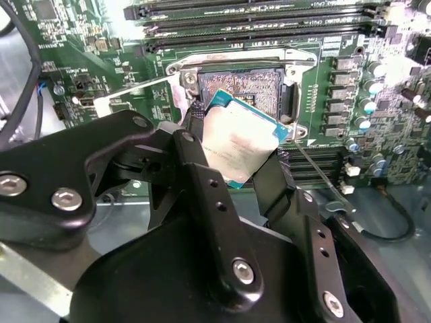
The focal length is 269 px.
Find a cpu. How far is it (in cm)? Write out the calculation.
Location: (237, 144)
Endpoints: (204, 118), (266, 161)
Span in pixels = √((266 − 204)² + (161 − 118)²) = 75 px
True span ≈ 4.3 cm
Distance from the camera = focal length × true span ÷ span in pixels = 269 × 4.3 ÷ 75 = 15.4 cm
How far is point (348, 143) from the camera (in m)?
0.212
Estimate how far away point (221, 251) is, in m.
0.063
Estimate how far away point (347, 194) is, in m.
0.243
